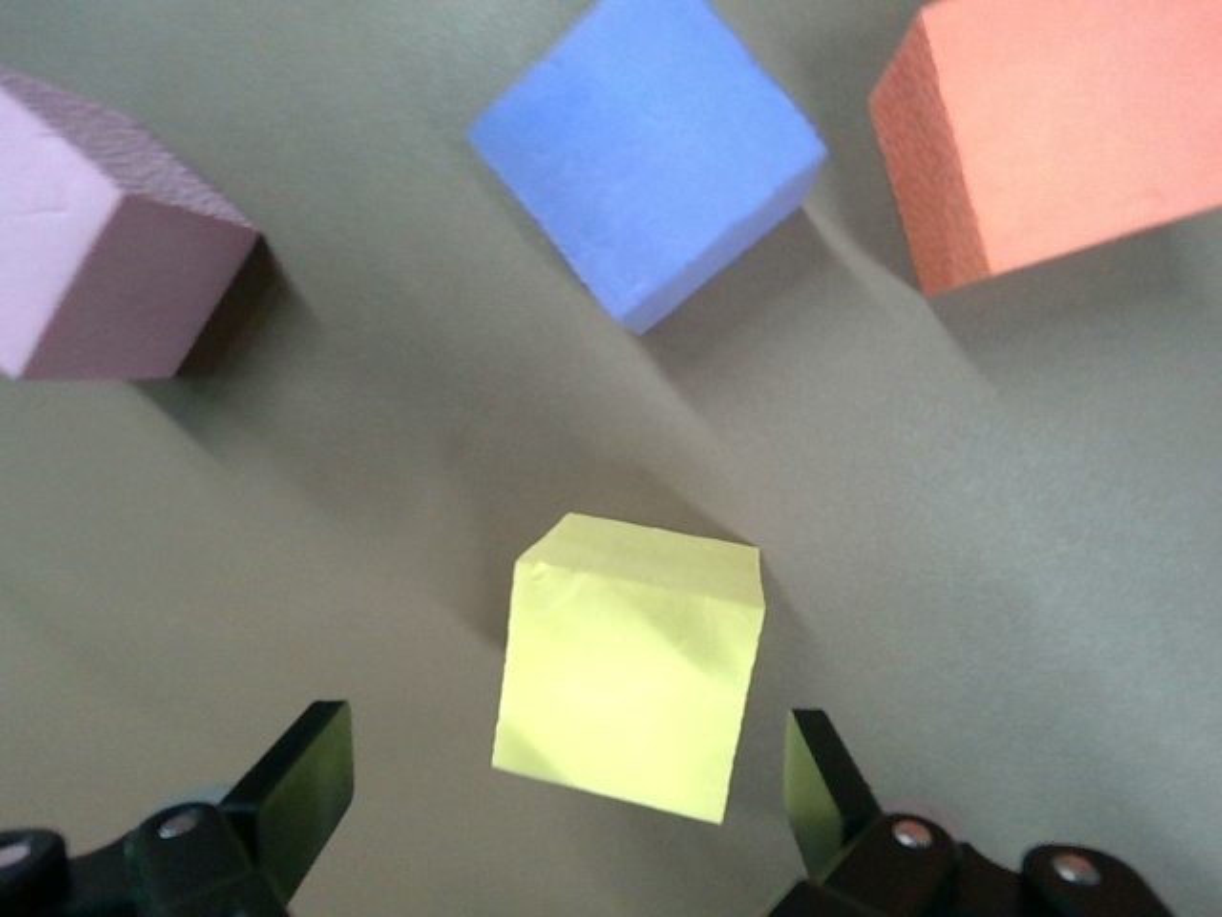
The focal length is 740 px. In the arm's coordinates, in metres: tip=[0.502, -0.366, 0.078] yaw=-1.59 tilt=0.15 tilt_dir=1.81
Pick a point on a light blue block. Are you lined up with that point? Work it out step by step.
Light blue block: pixel (646, 142)
Spot straight below the gripper: (592, 695)
Error right in the picture ≈ 0.016 m
Error up in the picture ≈ 0.134 m
Picture right, in the arm's axes = (cos(yaw), sin(yaw)) = (cos(-1.59), sin(-1.59)) = (-0.019, -1.000)
Picture up, in the arm's axes = (-sin(yaw), cos(yaw)) = (1.000, -0.019)
Move = error right · picture right + error up · picture up = 0.016 · (-0.019, -1.000) + 0.134 · (1.000, -0.019) = (0.134, -0.019) m
Target = tip + move = (0.502, -0.366) + (0.134, -0.019) = (0.636, -0.385) m
Length of the move = √(0.134² + (-0.019)²) = 0.135 m
Lined up (within 0.02 m)? 0.135 ≥ 0.02, so no
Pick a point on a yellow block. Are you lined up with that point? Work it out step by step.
Yellow block: pixel (634, 619)
Spot straight below the gripper: (592, 695)
Error right in the picture ≈ 0.012 m
Error up in the picture ≈ 0.020 m
Picture right, in the arm's axes = (cos(yaw), sin(yaw)) = (cos(-1.59), sin(-1.59)) = (-0.019, -1.000)
Picture up, in the arm's axes = (-sin(yaw), cos(yaw)) = (1.000, -0.019)
Move = error right · picture right + error up · picture up = 0.012 · (-0.019, -1.000) + 0.020 · (1.000, -0.019) = (0.020, -0.012) m
Target = tip + move = (0.502, -0.366) + (0.020, -0.012) = (0.522, -0.378) m
Length of the move = √(0.020² + (-0.012)²) = 0.023 m
Lined up (within 0.02 m)? 0.023 ≥ 0.02, so no
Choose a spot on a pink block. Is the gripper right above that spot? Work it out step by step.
Pink block: pixel (121, 249)
Spot straight below the gripper: (592, 695)
Error right in the picture ≈ -0.131 m
Error up in the picture ≈ 0.119 m
Picture right, in the arm's axes = (cos(yaw), sin(yaw)) = (cos(-1.59), sin(-1.59)) = (-0.019, -1.000)
Picture up, in the arm's axes = (-sin(yaw), cos(yaw)) = (1.000, -0.019)
Move = error right · picture right + error up · picture up = -0.131 · (-0.019, -1.000) + 0.119 · (1.000, -0.019) = (0.121, 0.129) m
Target = tip + move = (0.502, -0.366) + (0.121, 0.129) = (0.623, -0.237) m
Length of the move = √(0.121² + 0.129²) = 0.177 m
Lined up (within 0.02 m)? 0.177 ≥ 0.02, so no
